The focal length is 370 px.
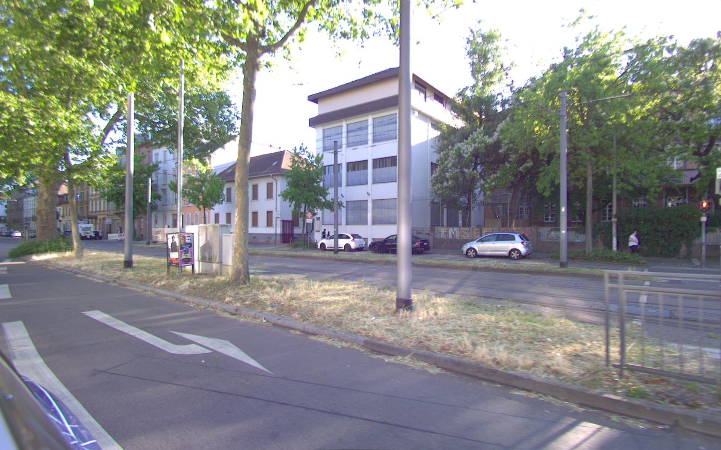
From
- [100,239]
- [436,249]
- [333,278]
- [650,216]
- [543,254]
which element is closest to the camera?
[333,278]

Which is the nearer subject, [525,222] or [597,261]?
[597,261]

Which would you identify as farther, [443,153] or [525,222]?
[525,222]

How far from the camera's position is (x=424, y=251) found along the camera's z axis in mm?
25742

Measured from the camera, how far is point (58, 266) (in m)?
15.0

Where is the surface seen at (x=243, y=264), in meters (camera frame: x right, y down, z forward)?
(-2.49, 0.89, 8.36)

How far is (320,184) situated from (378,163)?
5.73 meters

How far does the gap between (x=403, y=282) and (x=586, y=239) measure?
18614mm

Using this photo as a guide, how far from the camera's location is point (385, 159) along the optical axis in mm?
34019

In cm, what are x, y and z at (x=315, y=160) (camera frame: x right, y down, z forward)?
(-357, -551, 3354)

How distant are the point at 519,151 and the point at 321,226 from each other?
20636 mm

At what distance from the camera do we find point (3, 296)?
8.56 m

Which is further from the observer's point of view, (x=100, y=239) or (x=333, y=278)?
(x=100, y=239)

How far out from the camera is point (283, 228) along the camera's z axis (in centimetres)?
4305

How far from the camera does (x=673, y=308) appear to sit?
24.6 ft

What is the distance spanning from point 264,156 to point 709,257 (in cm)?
5295

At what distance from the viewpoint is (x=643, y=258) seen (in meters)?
18.7

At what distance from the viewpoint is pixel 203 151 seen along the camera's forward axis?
28244 mm

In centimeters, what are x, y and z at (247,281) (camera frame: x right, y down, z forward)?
(-237, 125, 829)

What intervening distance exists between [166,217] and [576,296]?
6228 centimetres

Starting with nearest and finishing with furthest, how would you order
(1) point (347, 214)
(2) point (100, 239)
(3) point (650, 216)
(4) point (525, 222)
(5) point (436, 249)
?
(3) point (650, 216) < (5) point (436, 249) < (1) point (347, 214) < (4) point (525, 222) < (2) point (100, 239)

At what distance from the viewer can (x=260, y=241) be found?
4489 centimetres

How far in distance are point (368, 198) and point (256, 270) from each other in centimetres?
2697
